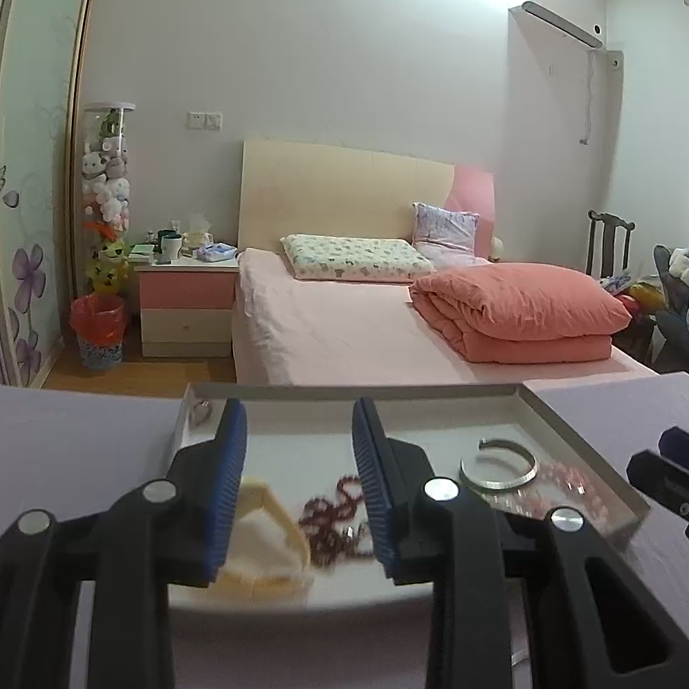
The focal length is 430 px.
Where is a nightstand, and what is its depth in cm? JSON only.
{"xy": [188, 297], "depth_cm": 185.3}
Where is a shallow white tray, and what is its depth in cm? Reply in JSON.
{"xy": [299, 429], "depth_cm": 34.8}
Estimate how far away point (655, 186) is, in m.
1.998
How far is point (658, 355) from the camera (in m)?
1.643
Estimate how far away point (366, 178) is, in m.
2.132
